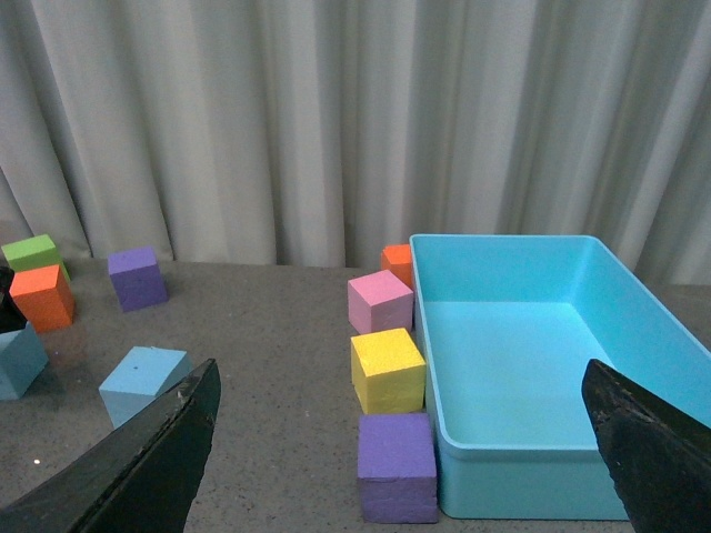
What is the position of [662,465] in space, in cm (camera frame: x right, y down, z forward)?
(5.4, 3.4, 7.7)

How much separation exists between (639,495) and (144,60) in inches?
26.78

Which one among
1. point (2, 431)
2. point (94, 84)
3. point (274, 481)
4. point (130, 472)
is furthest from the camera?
point (94, 84)

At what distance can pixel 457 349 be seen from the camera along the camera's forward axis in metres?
0.520

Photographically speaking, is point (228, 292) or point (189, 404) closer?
point (189, 404)

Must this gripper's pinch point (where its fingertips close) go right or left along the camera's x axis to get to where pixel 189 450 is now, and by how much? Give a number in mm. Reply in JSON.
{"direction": "left", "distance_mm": 40}

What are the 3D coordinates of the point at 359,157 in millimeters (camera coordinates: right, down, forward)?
(5, -171, 660)

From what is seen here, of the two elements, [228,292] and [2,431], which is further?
[228,292]

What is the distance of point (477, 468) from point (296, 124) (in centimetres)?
48.3

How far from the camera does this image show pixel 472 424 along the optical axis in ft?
1.393

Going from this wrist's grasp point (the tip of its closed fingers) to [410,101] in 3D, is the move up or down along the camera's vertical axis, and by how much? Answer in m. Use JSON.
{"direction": "up", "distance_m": 0.246}

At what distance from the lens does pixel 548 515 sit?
340 millimetres

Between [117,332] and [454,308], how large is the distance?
437mm

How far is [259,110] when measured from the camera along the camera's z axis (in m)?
0.615

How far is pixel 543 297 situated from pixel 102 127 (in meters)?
0.637

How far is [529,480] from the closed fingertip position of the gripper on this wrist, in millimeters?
272

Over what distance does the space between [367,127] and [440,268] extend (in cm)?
23.1

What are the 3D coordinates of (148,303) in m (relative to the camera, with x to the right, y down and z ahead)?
(-0.284, 0.043, 0.601)

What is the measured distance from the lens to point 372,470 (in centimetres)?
32.2

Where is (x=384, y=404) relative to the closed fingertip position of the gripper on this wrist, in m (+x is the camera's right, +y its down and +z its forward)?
(0.020, 0.105, 0.324)

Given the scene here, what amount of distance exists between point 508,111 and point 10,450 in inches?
25.97

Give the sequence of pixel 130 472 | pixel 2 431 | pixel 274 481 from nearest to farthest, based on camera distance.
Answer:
pixel 130 472 < pixel 274 481 < pixel 2 431

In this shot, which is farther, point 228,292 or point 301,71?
point 228,292

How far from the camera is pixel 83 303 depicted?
2.001ft

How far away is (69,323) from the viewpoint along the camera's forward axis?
56.8 centimetres

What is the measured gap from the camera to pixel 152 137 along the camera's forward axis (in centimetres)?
63.3

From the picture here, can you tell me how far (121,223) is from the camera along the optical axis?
2.209 feet
